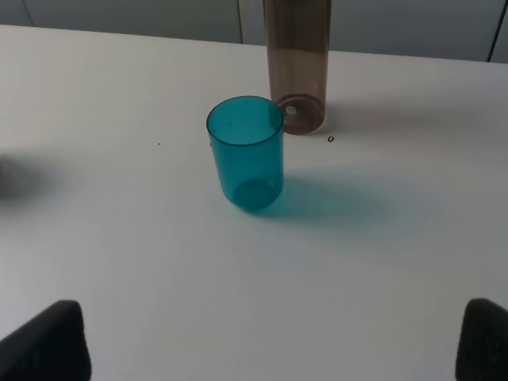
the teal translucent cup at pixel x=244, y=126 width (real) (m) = 0.062
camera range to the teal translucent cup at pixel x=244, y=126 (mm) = 441
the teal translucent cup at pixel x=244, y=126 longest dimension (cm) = 10.8
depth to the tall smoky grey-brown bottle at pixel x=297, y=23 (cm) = 42.5
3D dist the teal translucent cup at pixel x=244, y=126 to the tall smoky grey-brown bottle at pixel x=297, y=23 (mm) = 101
